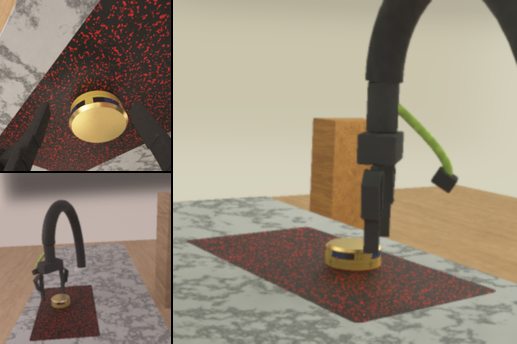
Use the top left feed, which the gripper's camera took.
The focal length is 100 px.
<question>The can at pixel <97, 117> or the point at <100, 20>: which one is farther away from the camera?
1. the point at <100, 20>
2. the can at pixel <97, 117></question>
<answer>2. the can at pixel <97, 117></answer>
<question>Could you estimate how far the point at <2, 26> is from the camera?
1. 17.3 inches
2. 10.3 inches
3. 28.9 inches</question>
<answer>3. 28.9 inches</answer>
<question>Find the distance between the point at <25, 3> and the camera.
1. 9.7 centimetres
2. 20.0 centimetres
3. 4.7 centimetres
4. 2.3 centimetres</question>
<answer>1. 9.7 centimetres</answer>
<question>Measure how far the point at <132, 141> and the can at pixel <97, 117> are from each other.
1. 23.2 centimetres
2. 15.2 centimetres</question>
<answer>2. 15.2 centimetres</answer>
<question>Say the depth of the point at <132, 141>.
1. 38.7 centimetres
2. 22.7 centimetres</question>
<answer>2. 22.7 centimetres</answer>
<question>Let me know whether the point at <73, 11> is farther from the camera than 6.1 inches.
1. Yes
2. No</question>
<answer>2. No</answer>
